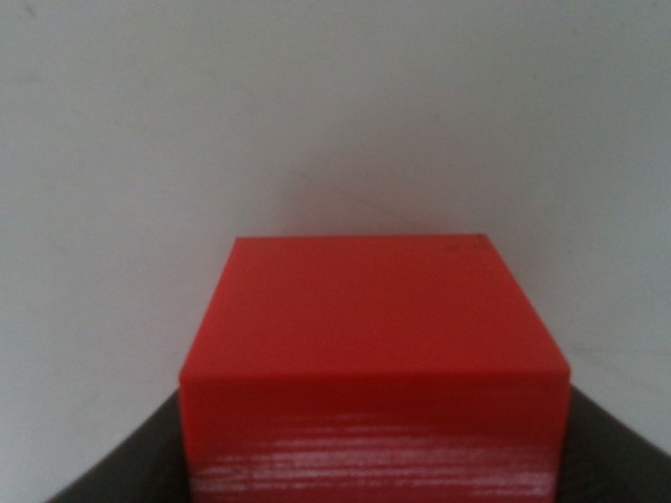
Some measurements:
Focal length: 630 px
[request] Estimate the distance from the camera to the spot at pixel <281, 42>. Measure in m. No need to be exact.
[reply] About 0.12 metres.
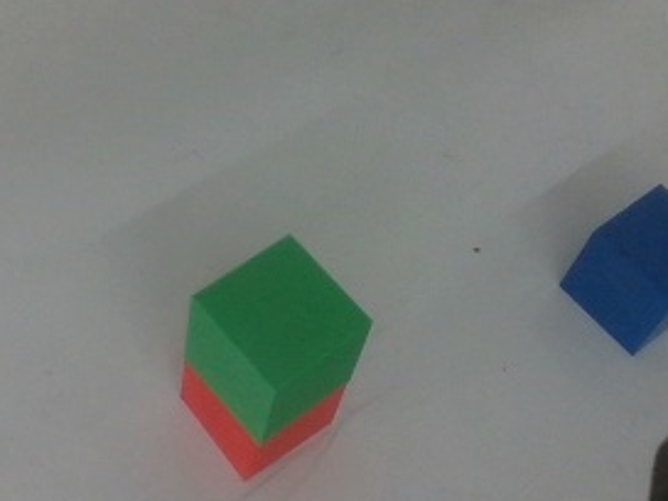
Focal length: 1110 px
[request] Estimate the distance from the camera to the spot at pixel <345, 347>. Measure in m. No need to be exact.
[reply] About 0.42 metres.
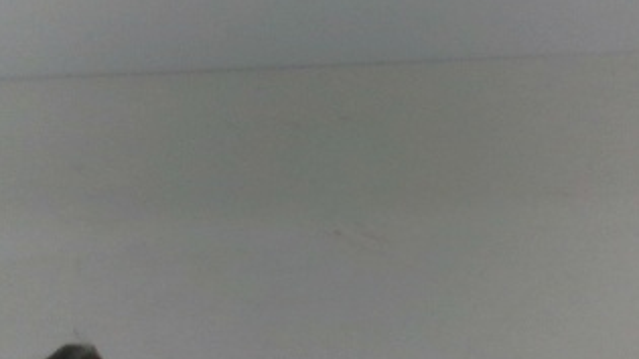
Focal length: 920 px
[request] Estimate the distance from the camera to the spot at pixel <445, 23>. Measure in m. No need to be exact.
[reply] About 0.65 metres.
